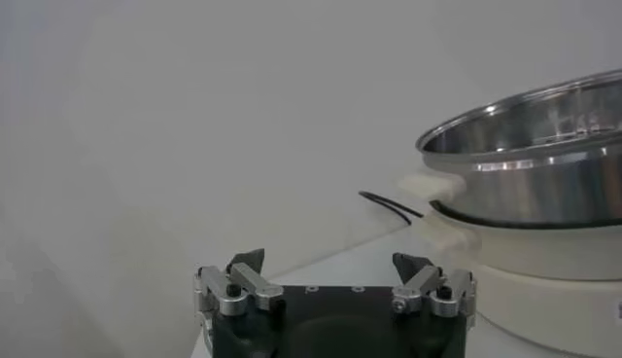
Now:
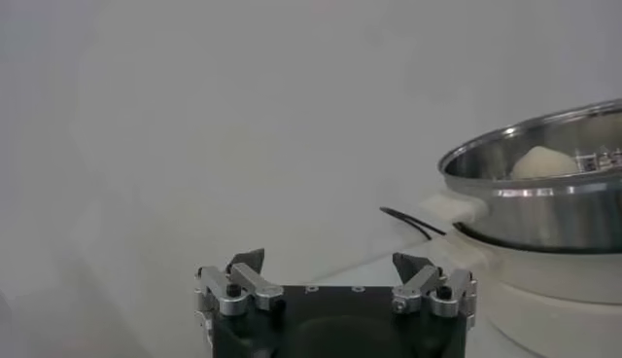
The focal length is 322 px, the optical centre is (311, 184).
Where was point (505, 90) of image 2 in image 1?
[486, 71]
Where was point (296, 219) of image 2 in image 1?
[273, 206]
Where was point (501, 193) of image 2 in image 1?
[480, 167]
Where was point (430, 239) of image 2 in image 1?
[409, 223]
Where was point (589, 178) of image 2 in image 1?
[569, 147]
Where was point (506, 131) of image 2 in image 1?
[487, 110]
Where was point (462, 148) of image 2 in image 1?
[441, 127]
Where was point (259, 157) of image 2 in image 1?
[233, 141]
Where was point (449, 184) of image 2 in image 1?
[427, 162]
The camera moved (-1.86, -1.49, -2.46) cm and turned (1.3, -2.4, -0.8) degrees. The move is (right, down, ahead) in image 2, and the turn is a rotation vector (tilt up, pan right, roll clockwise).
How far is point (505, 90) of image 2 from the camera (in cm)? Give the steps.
Same point in image 1: (486, 71)
Lens distortion: small
Without the rotation = (486, 71) rotated by (-1.3, 2.4, 0.8) degrees = (504, 79)
Disparity in y = 79 − 90 = -11 px
Pixels from centre = 79 − 184 = -105 px
Depth = (focal length × move down − pixels from centre × move ahead) / disparity = (322 × (-1.49) − (-105) × (-2.46)) / (-11) = (-479.78 − 258.3) / (-11) = -738.08 / (-11) = 67.1 cm
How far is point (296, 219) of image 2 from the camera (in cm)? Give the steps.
Same point in image 1: (273, 206)
Lens distortion: small
Without the rotation = (273, 206) rotated by (-1.3, 2.4, 0.8) degrees = (286, 213)
Disparity in x = 286 − 296 = -10 px
Pixels from centre = 286 − 311 = -25 px
Depth = (focal length × move right − pixels from centre × move ahead) / disparity = (322 × (-1.86) − (-25) × (-2.46)) / (-10) = (-598.92 − 61.5) / (-10) = -660.42 / (-10) = 66.0 cm
